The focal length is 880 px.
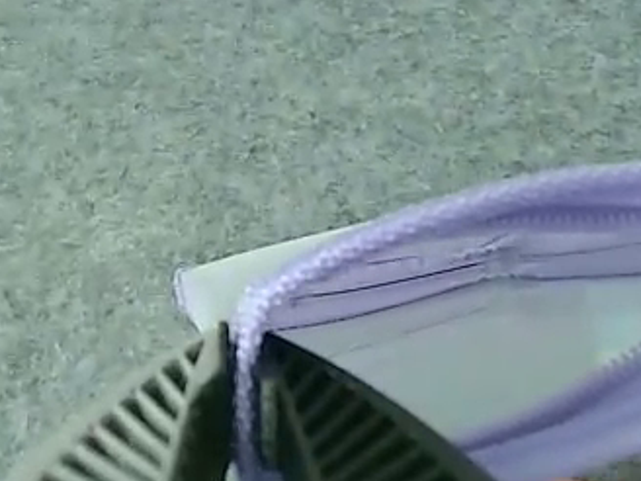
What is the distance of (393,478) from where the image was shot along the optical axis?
100mm

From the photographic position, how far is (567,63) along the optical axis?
1.188 feet

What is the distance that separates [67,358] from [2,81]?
13.3 centimetres

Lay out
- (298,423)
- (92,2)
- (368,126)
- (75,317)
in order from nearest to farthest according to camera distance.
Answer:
1. (298,423)
2. (75,317)
3. (368,126)
4. (92,2)

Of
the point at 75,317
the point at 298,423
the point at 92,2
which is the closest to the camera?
the point at 298,423

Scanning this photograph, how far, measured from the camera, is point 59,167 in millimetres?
353

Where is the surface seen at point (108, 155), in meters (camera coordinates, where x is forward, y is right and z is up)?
(0.354, -0.086, 0.034)

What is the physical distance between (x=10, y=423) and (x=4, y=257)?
6.5cm

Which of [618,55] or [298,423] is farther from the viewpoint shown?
[618,55]

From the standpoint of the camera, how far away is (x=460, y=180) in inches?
13.40

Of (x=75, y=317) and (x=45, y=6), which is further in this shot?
(x=45, y=6)

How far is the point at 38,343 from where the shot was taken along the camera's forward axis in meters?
0.318

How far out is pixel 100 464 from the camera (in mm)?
101

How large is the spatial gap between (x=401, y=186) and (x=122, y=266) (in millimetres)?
111

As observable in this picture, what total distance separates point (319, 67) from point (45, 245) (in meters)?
0.133

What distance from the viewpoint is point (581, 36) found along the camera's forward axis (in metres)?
0.368

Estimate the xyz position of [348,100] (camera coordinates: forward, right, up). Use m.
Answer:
(0.360, 0.012, 0.057)

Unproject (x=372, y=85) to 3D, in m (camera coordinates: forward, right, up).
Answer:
(0.363, 0.021, 0.064)

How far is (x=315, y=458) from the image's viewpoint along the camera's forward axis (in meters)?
0.105

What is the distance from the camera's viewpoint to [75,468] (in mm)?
100

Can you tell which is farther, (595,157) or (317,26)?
(317,26)

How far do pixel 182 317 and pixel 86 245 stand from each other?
0.050 metres
